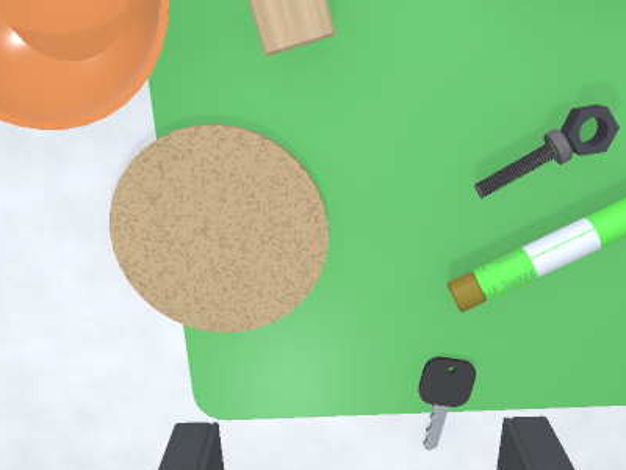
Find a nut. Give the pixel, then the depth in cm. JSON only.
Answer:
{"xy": [601, 133], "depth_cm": 25.0}

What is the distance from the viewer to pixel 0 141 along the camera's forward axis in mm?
260

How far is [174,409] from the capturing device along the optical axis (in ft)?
0.999

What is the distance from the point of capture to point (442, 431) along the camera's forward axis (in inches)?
12.14

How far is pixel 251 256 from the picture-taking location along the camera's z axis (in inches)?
10.66

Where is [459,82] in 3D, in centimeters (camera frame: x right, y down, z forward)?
(6.3, -6.5, 24.9)

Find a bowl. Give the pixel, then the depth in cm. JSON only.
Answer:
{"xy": [27, 2], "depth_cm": 23.7}

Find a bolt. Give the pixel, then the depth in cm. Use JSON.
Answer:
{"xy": [528, 163], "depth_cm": 25.0}

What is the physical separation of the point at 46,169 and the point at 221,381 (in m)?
0.133

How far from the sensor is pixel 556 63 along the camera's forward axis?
0.808 ft

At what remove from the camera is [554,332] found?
0.287 m

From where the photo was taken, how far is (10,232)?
0.273 metres

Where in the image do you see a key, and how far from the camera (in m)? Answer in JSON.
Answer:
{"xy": [445, 390], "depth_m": 0.295}

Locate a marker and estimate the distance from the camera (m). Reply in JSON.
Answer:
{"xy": [582, 237], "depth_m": 0.255}

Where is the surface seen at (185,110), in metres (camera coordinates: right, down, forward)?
(-0.055, -0.054, 0.254)

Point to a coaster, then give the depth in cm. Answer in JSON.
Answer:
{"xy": [219, 227], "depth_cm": 26.6}

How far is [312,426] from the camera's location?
30.8 cm
